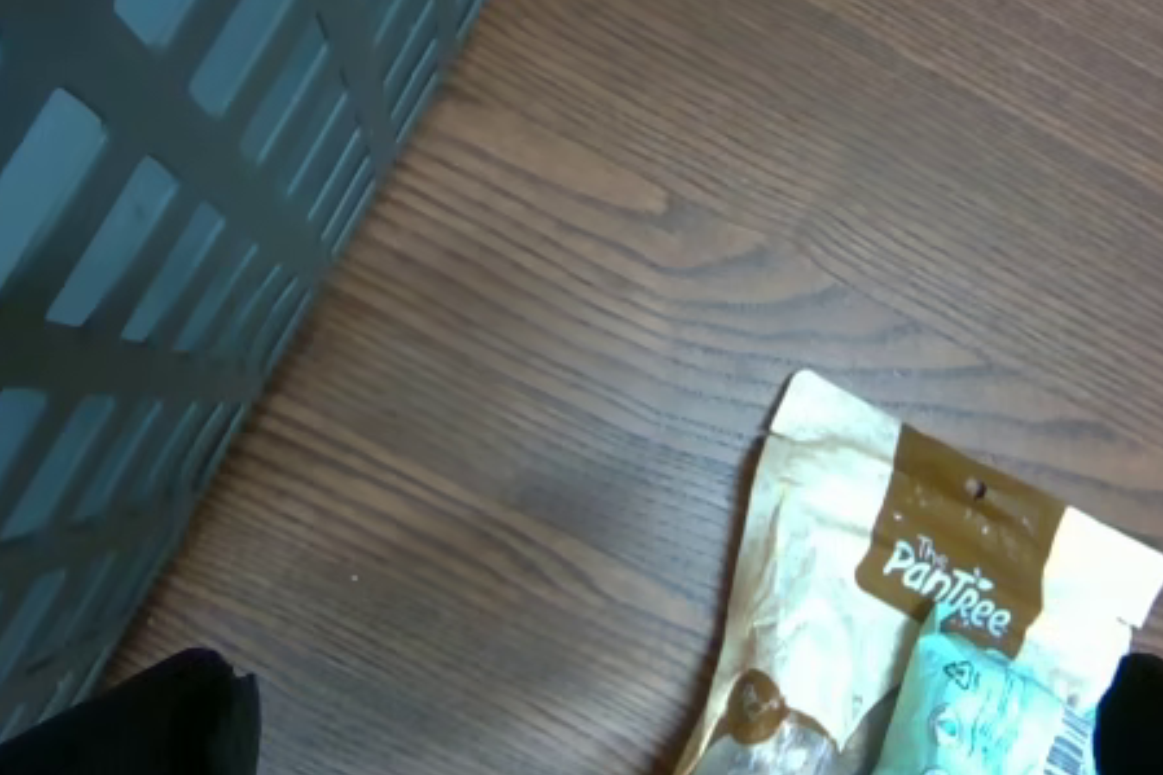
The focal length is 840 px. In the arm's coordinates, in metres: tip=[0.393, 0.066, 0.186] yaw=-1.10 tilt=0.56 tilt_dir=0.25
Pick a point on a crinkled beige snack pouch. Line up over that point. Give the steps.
Crinkled beige snack pouch: pixel (894, 532)
Where the gripper would land: (569, 552)
Gap right in the picture ≈ 0.107 m
Gap up in the picture ≈ 0.008 m
Picture right, in the arm's axes = (cos(yaw), sin(yaw)) = (cos(-1.10), sin(-1.10)) = (0.454, -0.891)
Picture up, in the arm's axes = (-sin(yaw), cos(yaw)) = (0.891, 0.454)
Move = gap right * picture right + gap up * picture up = 0.107 * (0.454, -0.891) + 0.008 * (0.891, 0.454) = (0.056, -0.092) m
Goal = tip + move = (0.393, 0.066) + (0.056, -0.092) = (0.449, -0.026) m
Length of the move = sqrt(0.056^2 + (-0.092)^2) = 0.108 m
Lined up before moving (within 0.02 m)? 0.108 >= 0.02, so no
